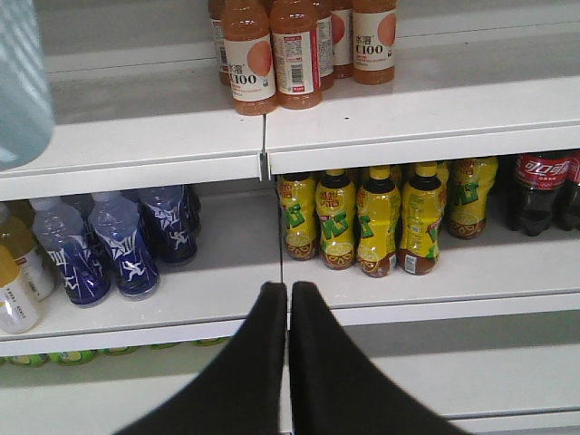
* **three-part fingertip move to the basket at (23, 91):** Left 5 inches; up 2 inches; forward 4 inches.
